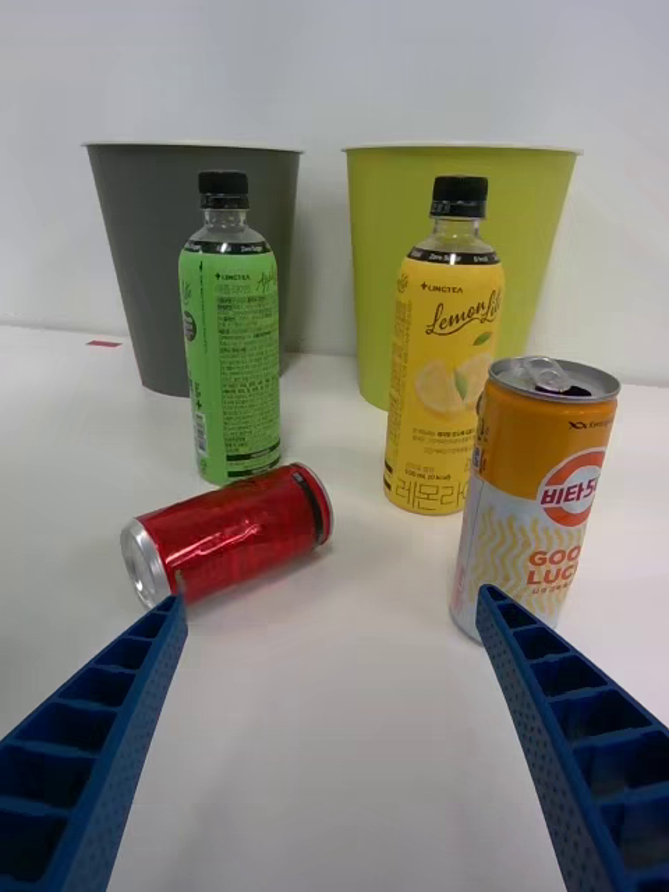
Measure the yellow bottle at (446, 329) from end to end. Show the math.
Actual size ≈ 20.3 cm
Edges: (432, 513), (458, 176)
Apparent size = √((458 - 432)² + (513 - 176)²) = 338 px
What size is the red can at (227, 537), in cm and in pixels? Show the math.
Actual size ≈ 11.0 cm
Edges: (128, 572), (329, 502)
Apparent size = √((329 - 128)² + (572 - 502)²) = 213 px
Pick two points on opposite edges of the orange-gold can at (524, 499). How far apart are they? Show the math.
Actual size ≈ 5.0 cm
Edges: (468, 486), (587, 515)
Apparent size = √((587 - 468)² + (515 - 486)²) = 122 px
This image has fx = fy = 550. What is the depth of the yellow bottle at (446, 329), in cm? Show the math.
Distance from the camera = focal length × actual size / apparent size = 550 × 20.3 / 338 = 33.0 cm
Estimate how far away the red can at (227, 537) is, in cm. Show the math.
Distance from the camera = focal length × actual size / apparent size = 550 × 11.0 / 213 = 28.4 cm
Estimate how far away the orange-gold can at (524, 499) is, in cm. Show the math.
Distance from the camera = focal length × actual size / apparent size = 550 × 5.0 / 122 = 22.5 cm
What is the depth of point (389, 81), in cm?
53.7
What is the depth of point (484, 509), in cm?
23.7
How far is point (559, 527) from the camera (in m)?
0.23
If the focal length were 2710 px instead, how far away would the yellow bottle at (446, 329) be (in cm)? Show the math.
Distance from the camera = focal length × actual size / apparent size = 2710 × 20.3 / 338 = 162.8 cm
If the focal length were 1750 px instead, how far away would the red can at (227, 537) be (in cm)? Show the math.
Distance from the camera = focal length × actual size / apparent size = 1750 × 11.0 / 213 = 90.4 cm
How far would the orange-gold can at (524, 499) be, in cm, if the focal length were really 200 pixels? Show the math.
Distance from the camera = focal length × actual size / apparent size = 200 × 5.0 / 122 = 8.2 cm
